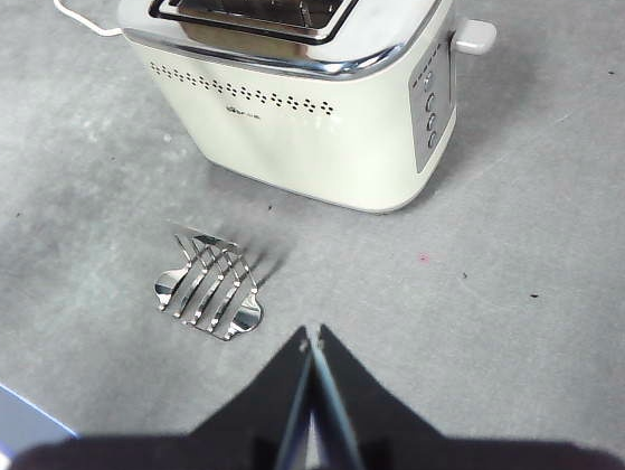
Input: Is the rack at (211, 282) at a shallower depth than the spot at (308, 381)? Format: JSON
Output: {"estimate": false}
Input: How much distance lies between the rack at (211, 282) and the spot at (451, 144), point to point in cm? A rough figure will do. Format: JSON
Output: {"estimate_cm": 26}
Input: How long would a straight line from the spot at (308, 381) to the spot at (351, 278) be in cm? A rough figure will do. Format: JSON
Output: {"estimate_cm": 33}
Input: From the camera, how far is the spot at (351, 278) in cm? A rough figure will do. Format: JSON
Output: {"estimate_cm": 43}
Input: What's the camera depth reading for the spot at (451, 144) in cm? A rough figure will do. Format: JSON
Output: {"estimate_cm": 48}
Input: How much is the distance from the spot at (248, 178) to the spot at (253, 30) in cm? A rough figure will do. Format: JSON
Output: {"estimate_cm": 19}
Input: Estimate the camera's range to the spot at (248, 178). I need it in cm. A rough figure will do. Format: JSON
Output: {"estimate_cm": 52}
